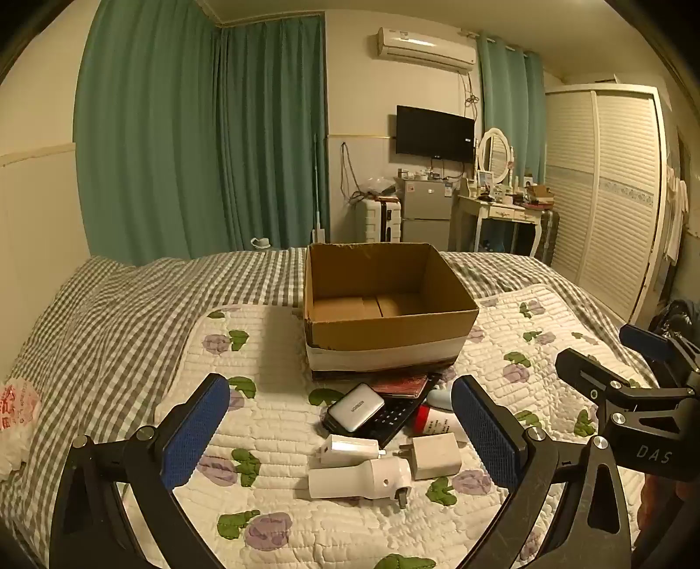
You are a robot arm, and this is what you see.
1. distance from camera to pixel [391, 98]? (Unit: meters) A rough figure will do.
Around 1.77 m.
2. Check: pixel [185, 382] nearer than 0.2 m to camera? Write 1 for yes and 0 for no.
0
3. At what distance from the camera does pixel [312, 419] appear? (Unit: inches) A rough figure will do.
It's roughly 12 in from the lens.
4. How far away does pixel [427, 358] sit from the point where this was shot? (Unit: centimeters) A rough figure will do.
It's about 34 cm away.
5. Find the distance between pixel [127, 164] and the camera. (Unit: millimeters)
828 mm or so.
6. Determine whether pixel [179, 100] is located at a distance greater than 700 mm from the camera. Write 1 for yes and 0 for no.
1
